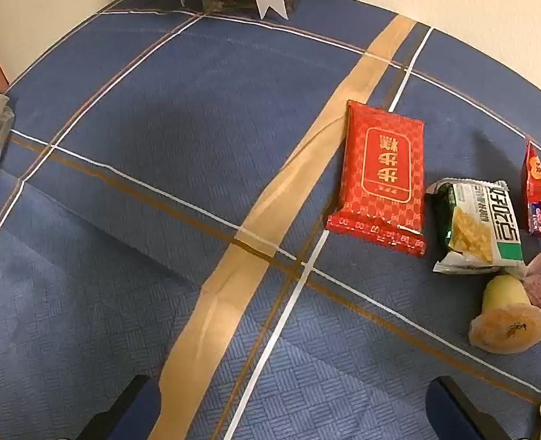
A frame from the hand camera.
deeper object, pixel column 489, row 43 vs the flat red packet seen at column 380, row 178 = Pixel column 489, row 43
estimated depth of pixel column 530, row 322 = 5 in
pixel column 207, row 358 depth estimate = 6 in
